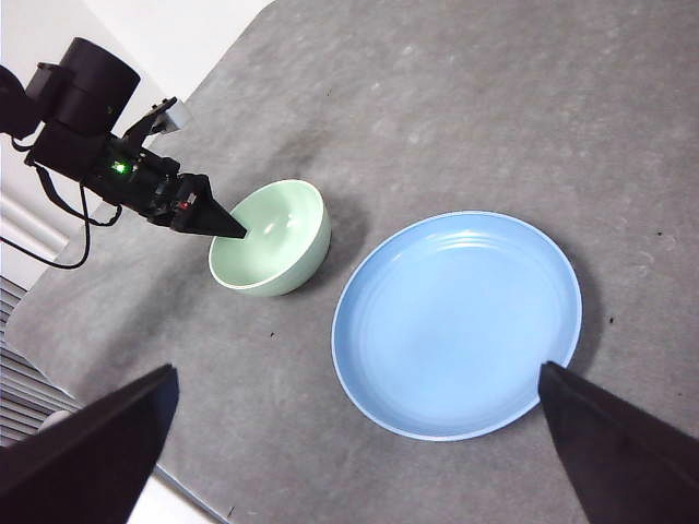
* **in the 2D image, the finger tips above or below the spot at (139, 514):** above
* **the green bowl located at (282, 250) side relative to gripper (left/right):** left
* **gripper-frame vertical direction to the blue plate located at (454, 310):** down
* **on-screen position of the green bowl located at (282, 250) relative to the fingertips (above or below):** above
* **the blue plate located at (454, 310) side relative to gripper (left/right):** right
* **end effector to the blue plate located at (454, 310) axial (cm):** 25.8
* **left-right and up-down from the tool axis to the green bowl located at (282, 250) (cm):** 8.4 left / 11.3 down
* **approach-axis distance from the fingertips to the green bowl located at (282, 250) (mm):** 404
